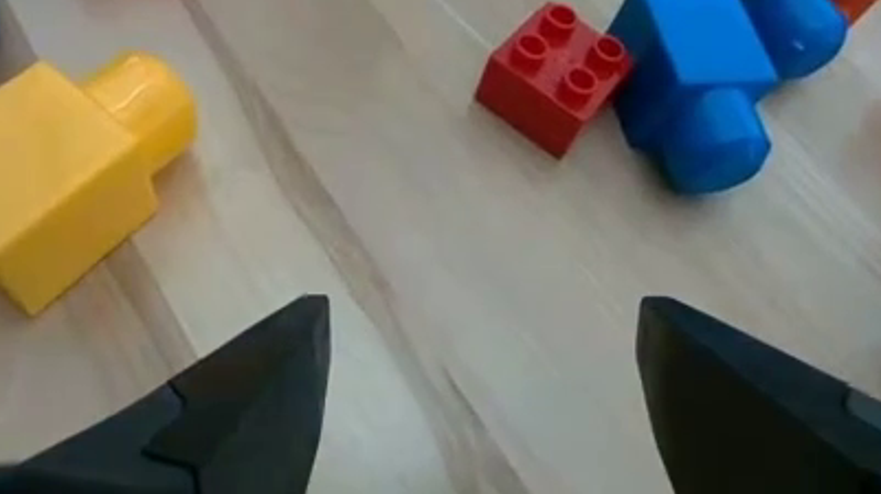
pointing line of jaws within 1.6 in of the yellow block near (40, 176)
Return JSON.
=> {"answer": false}
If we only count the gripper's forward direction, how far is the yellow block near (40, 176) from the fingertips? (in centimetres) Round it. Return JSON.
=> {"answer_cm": 4}
